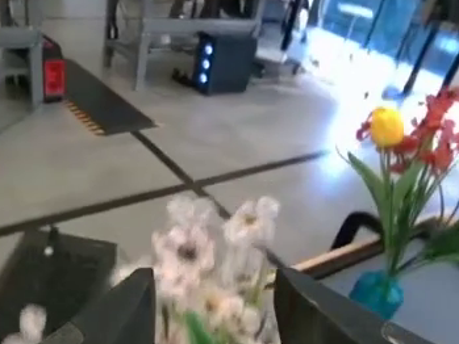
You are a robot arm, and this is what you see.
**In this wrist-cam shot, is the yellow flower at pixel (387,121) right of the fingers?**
Yes

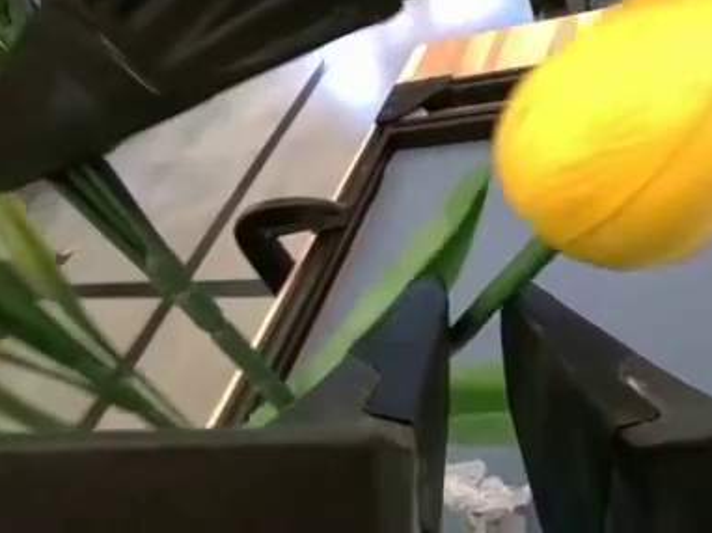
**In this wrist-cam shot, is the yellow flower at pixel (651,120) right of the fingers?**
Yes

